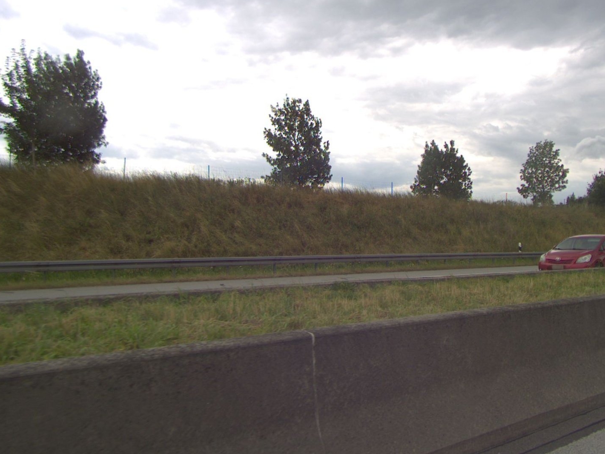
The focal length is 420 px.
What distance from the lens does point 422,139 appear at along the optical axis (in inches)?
1598

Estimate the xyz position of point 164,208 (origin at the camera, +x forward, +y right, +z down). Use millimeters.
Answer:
(21868, -7160, -946)

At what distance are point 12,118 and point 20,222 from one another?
5679 mm

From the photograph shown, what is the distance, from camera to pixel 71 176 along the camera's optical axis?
2150cm

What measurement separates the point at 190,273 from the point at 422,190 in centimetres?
2518

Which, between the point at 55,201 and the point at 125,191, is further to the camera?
the point at 125,191

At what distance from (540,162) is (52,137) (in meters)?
48.5

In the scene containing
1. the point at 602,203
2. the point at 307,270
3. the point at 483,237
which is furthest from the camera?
the point at 602,203

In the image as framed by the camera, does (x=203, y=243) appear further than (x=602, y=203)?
No

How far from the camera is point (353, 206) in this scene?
93.2 feet

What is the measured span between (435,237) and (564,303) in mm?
25441

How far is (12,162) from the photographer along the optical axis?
20.8m

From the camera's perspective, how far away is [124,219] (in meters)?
19.8

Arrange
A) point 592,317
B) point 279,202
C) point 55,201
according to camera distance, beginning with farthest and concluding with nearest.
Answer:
point 279,202
point 55,201
point 592,317

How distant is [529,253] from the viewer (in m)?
31.1

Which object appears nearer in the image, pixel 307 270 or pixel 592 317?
pixel 592 317

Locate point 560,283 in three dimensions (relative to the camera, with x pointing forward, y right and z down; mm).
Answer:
(5232, 3252, 683)

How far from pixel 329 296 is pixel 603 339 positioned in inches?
108

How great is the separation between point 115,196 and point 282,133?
605 inches

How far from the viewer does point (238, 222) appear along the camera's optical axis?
2195 centimetres

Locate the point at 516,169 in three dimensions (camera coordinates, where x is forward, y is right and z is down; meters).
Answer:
(50.09, 25.81, -6.65)

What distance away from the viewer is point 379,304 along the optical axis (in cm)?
379

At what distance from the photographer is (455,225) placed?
102 feet
